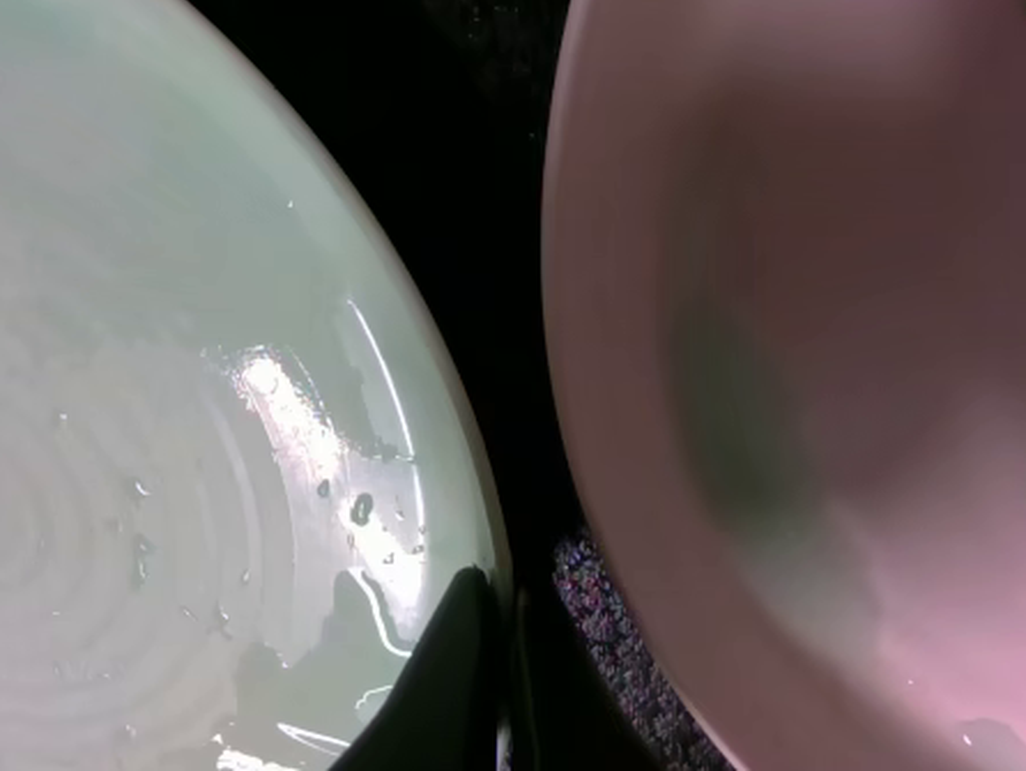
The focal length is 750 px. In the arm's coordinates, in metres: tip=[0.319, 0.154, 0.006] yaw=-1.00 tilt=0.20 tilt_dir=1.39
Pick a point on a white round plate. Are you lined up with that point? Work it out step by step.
White round plate: at (104, 380)
Where the gripper would land: (491, 606)
Offset right in the image ≈ -0.056 m
Offset up in the image ≈ 0.027 m
Image right, in the arm's axes = (cos(yaw), sin(yaw)) = (cos(-1.00), sin(-1.00)) = (0.540, -0.841)
Image up, in the arm's axes = (-sin(yaw), cos(yaw)) = (0.841, 0.540)
Move = offset right × image right + offset up × image up = -0.056 × (0.540, -0.841) + 0.027 × (0.841, 0.540) = (-0.008, 0.062) m
New position = tip + move = (0.319, 0.154) + (-0.008, 0.062) = (0.311, 0.216) m
Length of the move = √((-0.008)² + 0.062²) = 0.063 m
Lined up (within 0.02 m)? 0.063 ≥ 0.02, so no
